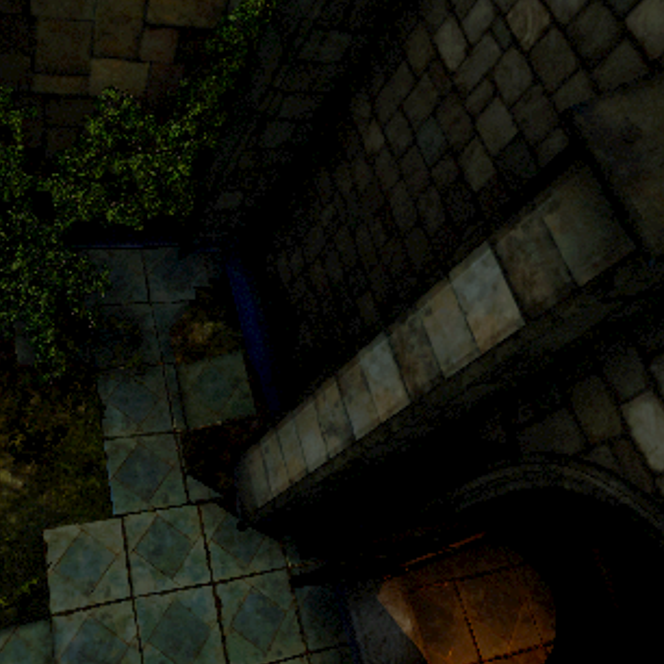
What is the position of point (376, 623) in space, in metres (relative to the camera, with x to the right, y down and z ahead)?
(0.37, 2.87, 7.14)

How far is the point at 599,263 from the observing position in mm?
3710

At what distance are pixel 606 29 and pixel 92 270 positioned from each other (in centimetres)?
579

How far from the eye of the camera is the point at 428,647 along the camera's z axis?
24.3 ft

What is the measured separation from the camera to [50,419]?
697 cm

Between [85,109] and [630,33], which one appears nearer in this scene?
[630,33]

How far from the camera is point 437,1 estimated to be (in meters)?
5.66

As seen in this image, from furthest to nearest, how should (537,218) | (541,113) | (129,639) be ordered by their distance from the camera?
(129,639) → (541,113) → (537,218)

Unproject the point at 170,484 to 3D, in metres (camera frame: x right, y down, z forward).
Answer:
(-1.73, 1.59, 7.15)

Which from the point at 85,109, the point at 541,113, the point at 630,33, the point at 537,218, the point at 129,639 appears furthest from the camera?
the point at 85,109

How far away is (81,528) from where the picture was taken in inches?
260

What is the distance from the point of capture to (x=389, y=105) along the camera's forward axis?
623 cm

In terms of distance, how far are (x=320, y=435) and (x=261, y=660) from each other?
251 centimetres

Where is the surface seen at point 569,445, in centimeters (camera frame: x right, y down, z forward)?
(148, 72, 482)

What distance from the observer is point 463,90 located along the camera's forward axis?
17.9 ft

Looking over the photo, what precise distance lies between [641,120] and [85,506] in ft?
18.9

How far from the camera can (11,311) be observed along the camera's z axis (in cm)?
719

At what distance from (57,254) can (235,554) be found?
12.7 feet

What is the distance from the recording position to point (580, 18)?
4567 millimetres

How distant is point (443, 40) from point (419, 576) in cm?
533

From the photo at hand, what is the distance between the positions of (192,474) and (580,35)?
527 centimetres

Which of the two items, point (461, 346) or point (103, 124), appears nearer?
point (461, 346)
